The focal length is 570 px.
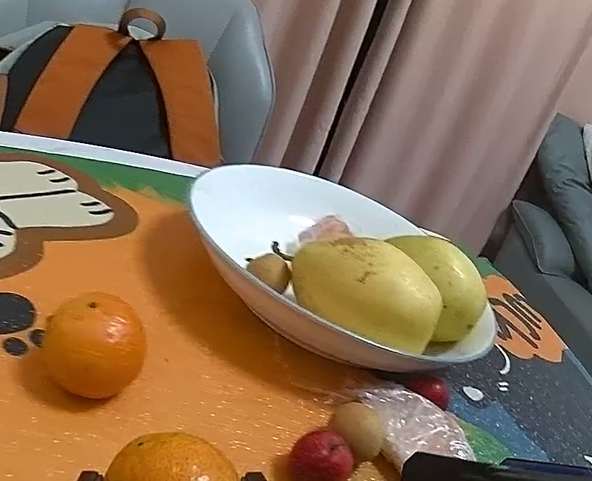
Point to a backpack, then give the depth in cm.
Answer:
(104, 81), 65.5 cm

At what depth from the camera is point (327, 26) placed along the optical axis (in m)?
1.489

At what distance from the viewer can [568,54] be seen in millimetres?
1800

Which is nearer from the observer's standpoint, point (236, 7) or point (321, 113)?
point (236, 7)

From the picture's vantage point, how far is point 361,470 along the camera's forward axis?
0.777 feet

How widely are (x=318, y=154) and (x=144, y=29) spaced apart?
39.46 inches

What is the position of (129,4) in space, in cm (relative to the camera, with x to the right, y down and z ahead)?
(-22.8, -36.5, 77.6)

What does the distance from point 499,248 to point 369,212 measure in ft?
6.127

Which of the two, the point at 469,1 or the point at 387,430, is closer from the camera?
the point at 387,430

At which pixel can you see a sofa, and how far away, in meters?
[582, 241], 1.893 meters

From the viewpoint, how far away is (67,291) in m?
0.263

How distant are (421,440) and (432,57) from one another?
156.8 centimetres

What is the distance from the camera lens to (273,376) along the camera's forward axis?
268 mm

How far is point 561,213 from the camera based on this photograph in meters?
1.972

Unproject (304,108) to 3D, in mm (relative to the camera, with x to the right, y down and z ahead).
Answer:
(34, -383, 1616)

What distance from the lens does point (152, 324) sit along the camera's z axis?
266mm

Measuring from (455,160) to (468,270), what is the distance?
1.634 m

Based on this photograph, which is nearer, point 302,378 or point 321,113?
point 302,378

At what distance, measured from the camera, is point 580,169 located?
2.005 metres
